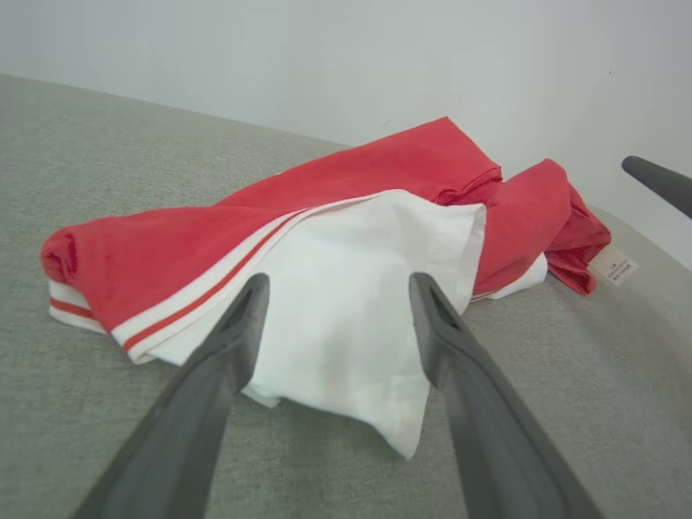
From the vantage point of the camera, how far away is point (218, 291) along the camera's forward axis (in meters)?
0.151

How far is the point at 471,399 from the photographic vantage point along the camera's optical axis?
71 mm

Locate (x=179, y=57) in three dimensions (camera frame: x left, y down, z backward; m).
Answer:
(0.226, -0.273, -0.454)

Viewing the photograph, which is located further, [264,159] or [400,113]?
[400,113]

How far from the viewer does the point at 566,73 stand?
0.617m

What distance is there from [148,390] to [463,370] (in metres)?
0.119

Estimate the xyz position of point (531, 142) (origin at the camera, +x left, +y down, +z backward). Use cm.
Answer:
(-36.1, -22.9, -69.5)

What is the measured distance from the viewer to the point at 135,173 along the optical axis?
218mm

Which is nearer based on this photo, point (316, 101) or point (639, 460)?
point (639, 460)

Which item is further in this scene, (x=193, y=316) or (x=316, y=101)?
(x=316, y=101)

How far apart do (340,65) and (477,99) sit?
253 mm

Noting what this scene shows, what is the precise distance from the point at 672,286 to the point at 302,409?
471 millimetres

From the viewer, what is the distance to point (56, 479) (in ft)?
0.347

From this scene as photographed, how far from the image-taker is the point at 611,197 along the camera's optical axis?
828 mm

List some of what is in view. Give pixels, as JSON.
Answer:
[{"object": "garment", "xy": [176, 244]}]

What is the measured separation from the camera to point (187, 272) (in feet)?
0.494

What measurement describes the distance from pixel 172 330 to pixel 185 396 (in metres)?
0.077

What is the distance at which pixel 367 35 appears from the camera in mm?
503
